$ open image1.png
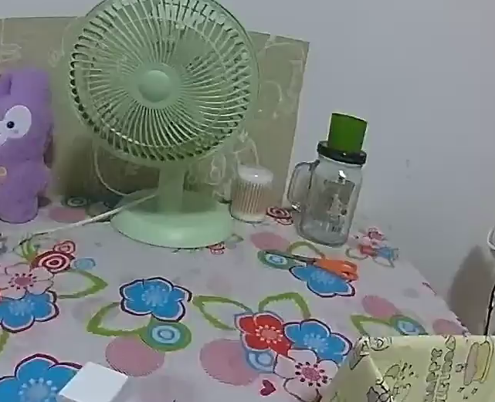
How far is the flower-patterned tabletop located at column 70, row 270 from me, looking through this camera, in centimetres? 50.8
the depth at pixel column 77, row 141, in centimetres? 69.5
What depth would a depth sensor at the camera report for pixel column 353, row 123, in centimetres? 64.5
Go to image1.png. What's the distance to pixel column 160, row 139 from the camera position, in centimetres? 52.2
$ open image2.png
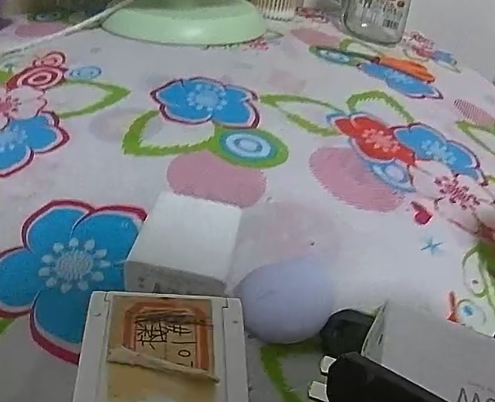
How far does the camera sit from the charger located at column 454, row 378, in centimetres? 11.9
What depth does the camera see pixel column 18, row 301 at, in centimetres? 17.5
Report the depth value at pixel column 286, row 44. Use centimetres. 46.7
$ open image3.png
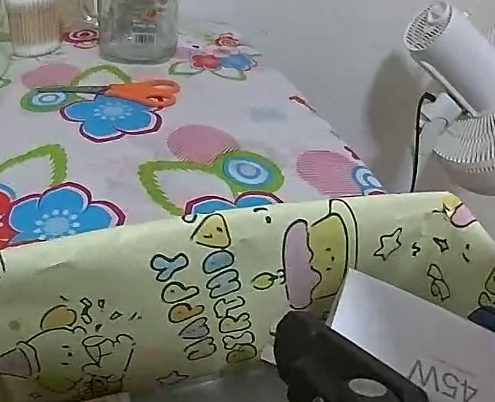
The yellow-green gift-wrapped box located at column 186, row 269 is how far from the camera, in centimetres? 14.2
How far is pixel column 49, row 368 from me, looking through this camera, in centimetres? 14.4
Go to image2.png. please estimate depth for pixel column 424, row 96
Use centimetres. 42.6
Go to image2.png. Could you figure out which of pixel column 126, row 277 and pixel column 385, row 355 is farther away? pixel column 126, row 277
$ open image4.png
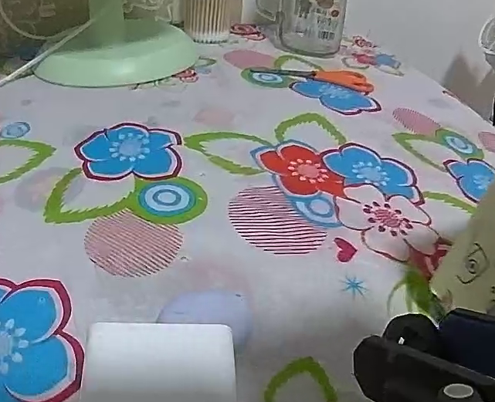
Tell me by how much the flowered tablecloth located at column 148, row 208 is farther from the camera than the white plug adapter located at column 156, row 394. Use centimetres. 17.7
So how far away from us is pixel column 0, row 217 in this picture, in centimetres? 26.3
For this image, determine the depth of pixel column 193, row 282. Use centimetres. 23.7
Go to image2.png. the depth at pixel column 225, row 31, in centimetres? 44.2
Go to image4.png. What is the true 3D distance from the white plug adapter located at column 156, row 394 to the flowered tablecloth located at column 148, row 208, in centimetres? 18.6
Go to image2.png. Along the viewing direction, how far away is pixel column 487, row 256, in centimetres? 25.3
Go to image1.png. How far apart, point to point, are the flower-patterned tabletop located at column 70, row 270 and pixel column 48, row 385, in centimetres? 19.0
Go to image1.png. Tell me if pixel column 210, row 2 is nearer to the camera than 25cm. No.
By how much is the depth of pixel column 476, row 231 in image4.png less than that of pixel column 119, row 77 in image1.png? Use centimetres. 28.0
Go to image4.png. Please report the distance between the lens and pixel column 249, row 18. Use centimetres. 62.7
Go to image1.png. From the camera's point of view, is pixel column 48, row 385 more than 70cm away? No.
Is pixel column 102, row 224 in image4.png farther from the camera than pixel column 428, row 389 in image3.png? Yes.
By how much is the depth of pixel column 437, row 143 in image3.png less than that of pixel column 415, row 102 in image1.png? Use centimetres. 12.8
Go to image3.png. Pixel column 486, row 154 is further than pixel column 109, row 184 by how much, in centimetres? 28.9
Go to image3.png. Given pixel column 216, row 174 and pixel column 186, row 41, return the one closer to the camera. pixel column 216, row 174
